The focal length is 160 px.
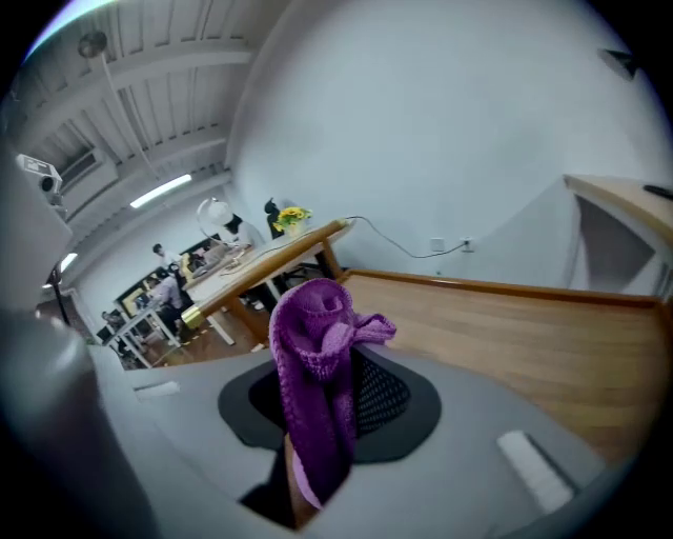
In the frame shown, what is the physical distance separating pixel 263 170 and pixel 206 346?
238.9 cm

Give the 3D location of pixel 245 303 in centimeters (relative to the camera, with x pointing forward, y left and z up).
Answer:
(201.3, 125.7, -52.7)

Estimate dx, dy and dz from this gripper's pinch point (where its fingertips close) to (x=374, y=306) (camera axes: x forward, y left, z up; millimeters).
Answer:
(159, -75, -18)

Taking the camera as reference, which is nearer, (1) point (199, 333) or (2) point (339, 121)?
(2) point (339, 121)

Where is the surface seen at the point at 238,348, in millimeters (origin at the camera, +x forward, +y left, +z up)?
(1270, 926, -790)

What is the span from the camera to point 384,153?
85.2cm

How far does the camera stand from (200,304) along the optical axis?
7.80 inches

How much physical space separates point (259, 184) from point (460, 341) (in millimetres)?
2800

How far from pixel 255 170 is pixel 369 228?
2.049 metres

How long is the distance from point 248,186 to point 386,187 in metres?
2.629

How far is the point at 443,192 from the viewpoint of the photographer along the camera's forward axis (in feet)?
2.443

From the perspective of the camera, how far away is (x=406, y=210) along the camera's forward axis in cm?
96.7

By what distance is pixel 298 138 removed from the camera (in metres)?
1.214

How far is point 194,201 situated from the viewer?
2894 millimetres

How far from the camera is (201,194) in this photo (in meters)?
2.970

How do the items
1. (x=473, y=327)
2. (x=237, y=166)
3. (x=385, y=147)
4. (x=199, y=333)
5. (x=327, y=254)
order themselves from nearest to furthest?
(x=473, y=327)
(x=327, y=254)
(x=385, y=147)
(x=199, y=333)
(x=237, y=166)

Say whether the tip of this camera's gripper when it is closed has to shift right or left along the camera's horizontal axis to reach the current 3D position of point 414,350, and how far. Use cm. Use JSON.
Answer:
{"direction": "right", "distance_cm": 10.4}

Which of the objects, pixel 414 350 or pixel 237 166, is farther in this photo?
pixel 237 166

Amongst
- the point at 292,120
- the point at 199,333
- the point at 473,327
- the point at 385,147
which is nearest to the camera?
the point at 473,327

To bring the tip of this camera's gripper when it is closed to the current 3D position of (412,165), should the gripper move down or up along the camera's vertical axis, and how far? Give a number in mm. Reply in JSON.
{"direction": "up", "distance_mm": 639}

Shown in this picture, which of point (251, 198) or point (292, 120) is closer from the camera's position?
point (292, 120)

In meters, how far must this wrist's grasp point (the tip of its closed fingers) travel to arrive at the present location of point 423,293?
0.209

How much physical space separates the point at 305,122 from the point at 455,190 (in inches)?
50.03

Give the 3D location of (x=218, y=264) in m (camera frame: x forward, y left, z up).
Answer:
(1.368, 1.166, 0.012)

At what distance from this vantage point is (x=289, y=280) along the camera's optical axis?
214.4 cm

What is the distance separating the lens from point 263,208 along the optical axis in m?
2.526

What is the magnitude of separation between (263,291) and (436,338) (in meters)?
0.704
